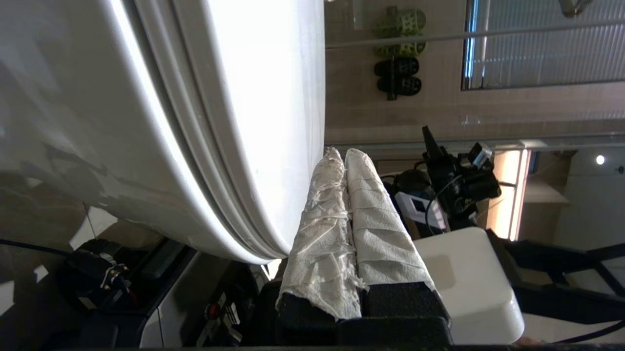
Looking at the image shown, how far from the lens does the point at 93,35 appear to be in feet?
0.457

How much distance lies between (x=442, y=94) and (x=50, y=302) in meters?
1.742

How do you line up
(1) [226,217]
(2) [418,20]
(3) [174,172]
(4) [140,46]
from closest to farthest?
(4) [140,46], (3) [174,172], (1) [226,217], (2) [418,20]

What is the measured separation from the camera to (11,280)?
44.8 centimetres

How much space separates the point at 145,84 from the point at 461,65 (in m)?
1.775

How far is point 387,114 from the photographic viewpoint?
1.753 meters

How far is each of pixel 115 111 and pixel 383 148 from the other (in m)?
1.209

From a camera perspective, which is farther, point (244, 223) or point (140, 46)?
point (244, 223)

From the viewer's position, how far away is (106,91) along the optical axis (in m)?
0.157

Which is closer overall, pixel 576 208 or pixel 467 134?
pixel 467 134

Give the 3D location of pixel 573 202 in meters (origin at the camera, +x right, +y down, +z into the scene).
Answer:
(2.037, 0.165, 2.461)

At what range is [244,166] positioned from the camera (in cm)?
19.5

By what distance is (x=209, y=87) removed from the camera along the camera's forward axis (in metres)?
0.163

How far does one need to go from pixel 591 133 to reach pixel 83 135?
1.496 m

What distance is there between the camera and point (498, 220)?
1704mm

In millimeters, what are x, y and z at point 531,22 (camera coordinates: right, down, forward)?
(1041, -768, 1501)

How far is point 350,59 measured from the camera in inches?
66.63

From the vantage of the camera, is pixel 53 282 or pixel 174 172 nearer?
pixel 174 172

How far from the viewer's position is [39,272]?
48.4 cm

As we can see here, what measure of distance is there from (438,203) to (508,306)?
1.201 feet

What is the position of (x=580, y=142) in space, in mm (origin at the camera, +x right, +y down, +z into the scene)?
(972, -144, 1141)

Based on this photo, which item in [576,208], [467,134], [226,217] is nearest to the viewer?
[226,217]

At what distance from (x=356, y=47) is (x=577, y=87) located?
1.135 meters
